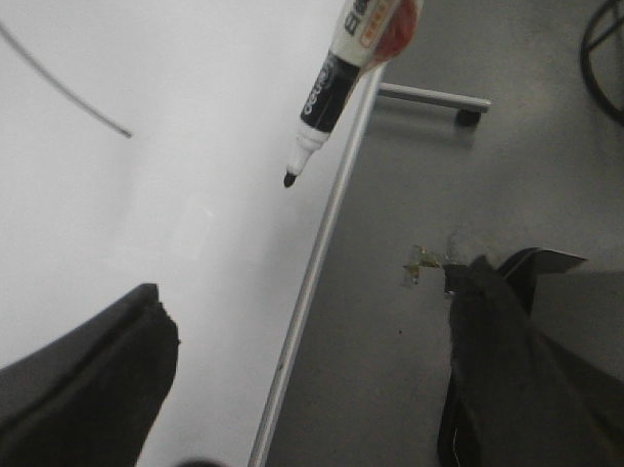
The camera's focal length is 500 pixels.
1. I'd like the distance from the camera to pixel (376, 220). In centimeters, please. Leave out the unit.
115.8
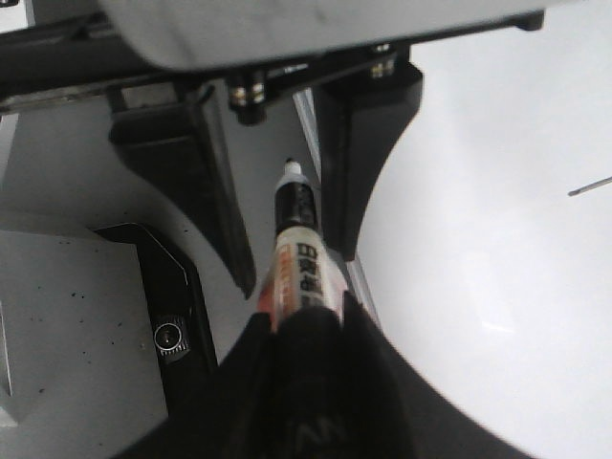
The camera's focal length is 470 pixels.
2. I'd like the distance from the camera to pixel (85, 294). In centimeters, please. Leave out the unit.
69.1
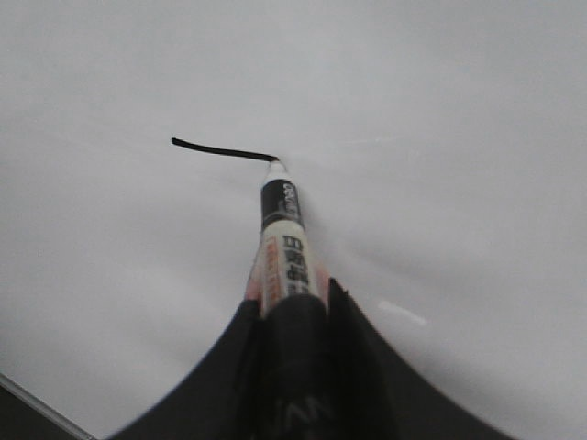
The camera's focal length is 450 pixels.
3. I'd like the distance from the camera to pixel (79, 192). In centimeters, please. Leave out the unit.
27.1
